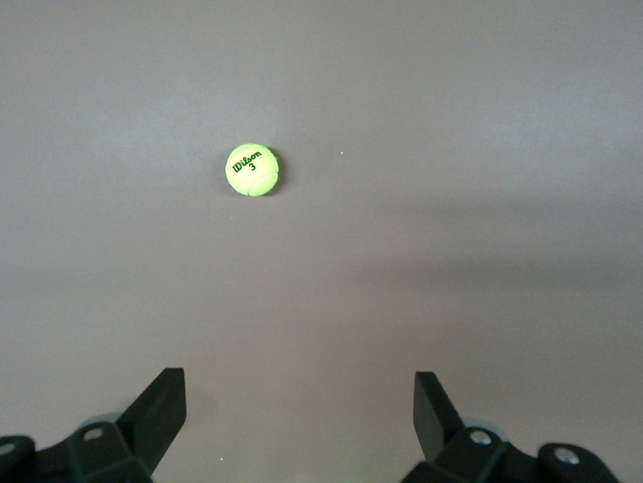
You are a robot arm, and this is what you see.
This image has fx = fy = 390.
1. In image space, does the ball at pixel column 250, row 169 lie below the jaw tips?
no
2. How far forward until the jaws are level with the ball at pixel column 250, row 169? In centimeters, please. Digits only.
33.9
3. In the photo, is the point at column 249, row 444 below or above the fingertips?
below
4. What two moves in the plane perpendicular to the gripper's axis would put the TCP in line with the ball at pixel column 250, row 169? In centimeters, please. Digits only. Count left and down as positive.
+8.4, -12.9
